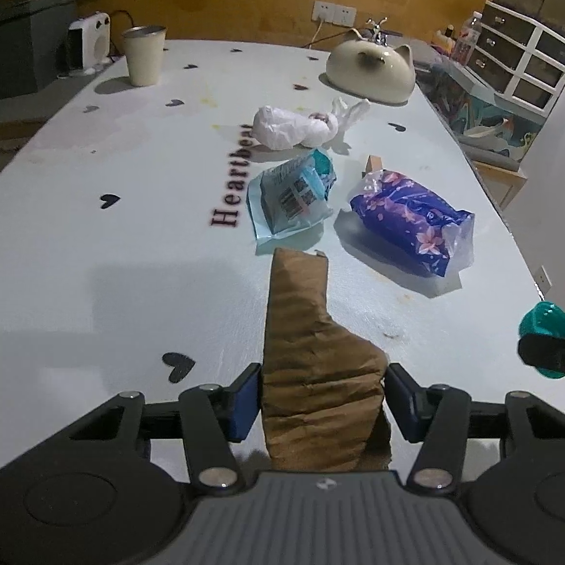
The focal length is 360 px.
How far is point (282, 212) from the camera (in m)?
0.333
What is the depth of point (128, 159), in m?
0.380
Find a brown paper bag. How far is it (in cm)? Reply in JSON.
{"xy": [321, 399], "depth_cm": 12.4}
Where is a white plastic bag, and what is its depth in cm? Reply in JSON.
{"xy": [278, 127], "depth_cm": 39.7}
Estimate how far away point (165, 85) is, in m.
0.530
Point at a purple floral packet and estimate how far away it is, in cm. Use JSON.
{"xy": [392, 204], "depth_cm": 33.2}
